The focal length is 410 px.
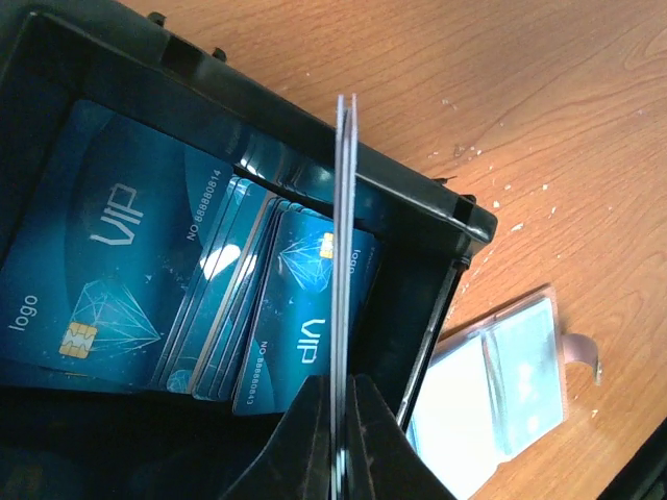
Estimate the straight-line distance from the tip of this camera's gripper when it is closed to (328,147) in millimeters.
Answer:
63

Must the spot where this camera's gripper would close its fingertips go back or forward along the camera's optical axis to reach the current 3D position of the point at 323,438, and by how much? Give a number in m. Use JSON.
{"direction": "back", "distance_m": 0.025}

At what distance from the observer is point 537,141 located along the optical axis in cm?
25.2

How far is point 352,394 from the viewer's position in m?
0.08

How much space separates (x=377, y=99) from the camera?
198mm

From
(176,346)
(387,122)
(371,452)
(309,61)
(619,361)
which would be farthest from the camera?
(619,361)

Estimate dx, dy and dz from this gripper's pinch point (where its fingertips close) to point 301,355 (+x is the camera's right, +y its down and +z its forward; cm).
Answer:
(-1.4, 1.1, 8.5)

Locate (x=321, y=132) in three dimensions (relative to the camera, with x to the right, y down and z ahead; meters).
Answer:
(-0.002, -0.030, 0.105)

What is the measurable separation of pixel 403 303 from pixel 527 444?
16.6cm

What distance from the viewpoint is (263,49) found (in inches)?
6.73

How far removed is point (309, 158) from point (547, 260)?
224 millimetres

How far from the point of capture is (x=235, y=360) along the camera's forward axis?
0.16m

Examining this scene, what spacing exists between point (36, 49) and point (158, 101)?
0.03 meters

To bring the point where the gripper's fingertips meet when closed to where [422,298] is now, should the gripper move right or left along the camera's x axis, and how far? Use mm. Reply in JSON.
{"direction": "right", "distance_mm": 39}

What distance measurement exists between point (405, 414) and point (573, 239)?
0.19 m

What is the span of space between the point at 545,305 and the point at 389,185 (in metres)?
0.20

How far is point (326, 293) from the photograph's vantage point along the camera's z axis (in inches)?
7.20

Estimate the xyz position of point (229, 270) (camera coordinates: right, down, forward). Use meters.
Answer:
(-0.039, 0.007, 0.157)

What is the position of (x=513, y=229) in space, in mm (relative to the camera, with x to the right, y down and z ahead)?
(114, -13, 252)

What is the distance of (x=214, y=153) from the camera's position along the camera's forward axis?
0.471ft

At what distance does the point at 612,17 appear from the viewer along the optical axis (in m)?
0.27

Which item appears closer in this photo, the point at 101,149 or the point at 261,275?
the point at 101,149

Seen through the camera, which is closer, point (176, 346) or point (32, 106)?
point (32, 106)

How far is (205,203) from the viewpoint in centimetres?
14.9

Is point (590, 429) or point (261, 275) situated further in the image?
point (590, 429)

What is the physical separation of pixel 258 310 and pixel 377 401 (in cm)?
9.6

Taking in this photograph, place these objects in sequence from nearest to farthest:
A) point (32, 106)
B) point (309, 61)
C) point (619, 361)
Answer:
1. point (32, 106)
2. point (309, 61)
3. point (619, 361)
